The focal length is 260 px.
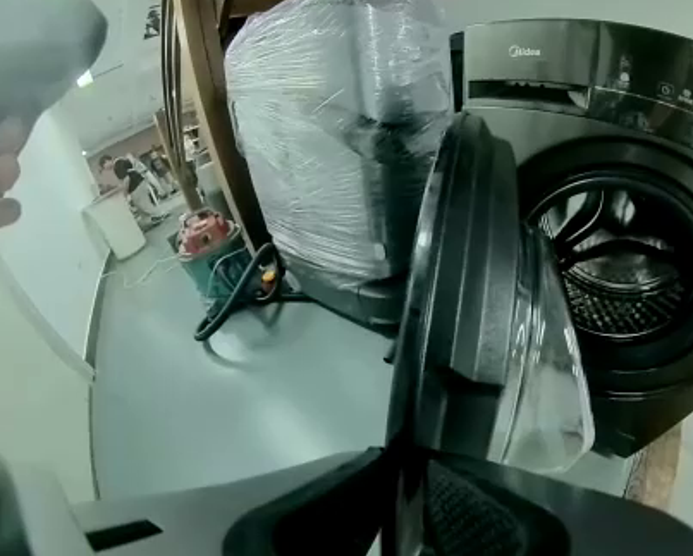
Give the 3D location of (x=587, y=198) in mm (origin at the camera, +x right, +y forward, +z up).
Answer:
(665, 551, 263)

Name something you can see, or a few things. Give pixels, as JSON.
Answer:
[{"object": "washing machine", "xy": [657, 105]}, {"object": "short pale brand word", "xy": [525, 52]}]

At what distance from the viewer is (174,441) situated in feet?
2.60

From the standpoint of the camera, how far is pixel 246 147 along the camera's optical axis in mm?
954

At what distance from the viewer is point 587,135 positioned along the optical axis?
9.48 inches

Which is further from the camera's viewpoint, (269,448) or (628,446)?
(269,448)

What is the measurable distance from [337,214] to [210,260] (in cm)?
68.8

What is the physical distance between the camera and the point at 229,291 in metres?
1.18

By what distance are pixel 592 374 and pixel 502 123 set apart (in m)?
0.52

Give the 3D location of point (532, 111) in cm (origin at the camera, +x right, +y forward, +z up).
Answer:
(24.8, 29.2, 25.4)

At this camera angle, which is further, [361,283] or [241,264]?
[241,264]

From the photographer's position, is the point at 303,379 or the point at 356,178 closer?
the point at 356,178

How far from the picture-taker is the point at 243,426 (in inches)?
31.22

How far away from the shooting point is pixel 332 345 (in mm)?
978

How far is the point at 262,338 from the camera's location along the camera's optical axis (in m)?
1.10

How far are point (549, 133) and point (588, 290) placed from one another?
1.969 ft

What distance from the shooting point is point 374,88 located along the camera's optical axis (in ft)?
1.95

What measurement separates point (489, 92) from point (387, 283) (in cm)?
60.5
